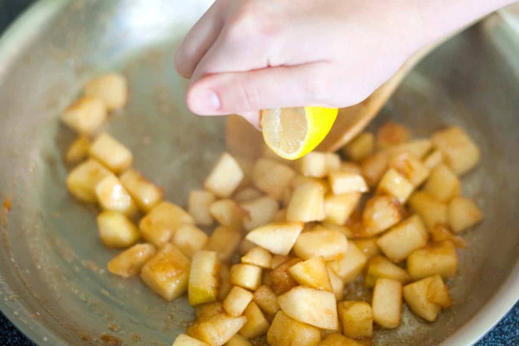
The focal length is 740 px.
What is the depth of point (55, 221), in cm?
44.2
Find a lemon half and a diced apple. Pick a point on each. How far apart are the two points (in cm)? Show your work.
Lemon half: at (296, 129), depth ≈ 37.6 cm
Diced apple: at (311, 307), depth ≈ 37.2 cm
Difference in the image plane ≈ 9.0 cm
Depth difference = 37.6 − 37.2 = 0.4 cm
Straight-line distance = √(difference in the image plane² + depth difference²) = √(9.0² + 0.4²) = 9.0 cm
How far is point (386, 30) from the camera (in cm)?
34.8
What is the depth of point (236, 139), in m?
0.482
